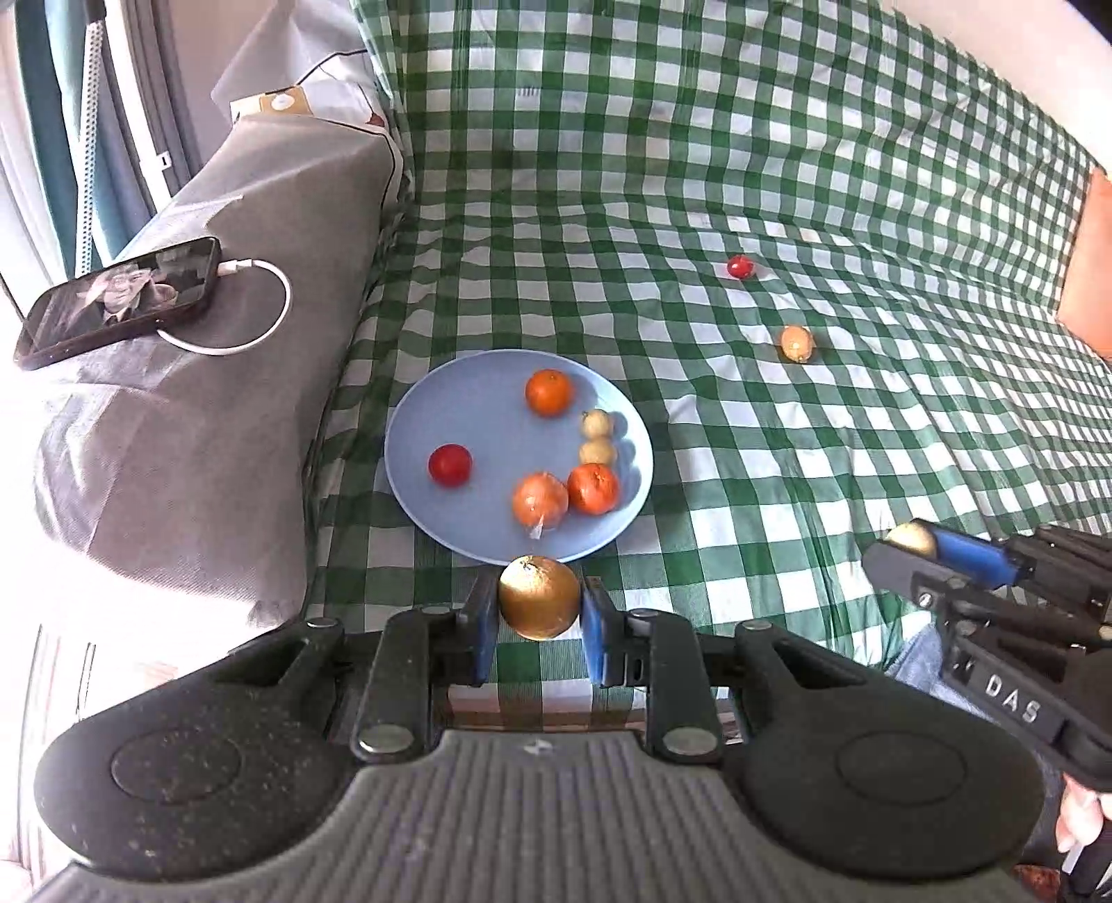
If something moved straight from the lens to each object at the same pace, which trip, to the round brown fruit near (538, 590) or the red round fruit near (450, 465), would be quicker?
the round brown fruit

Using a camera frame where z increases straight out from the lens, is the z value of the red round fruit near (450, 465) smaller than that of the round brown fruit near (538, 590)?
no

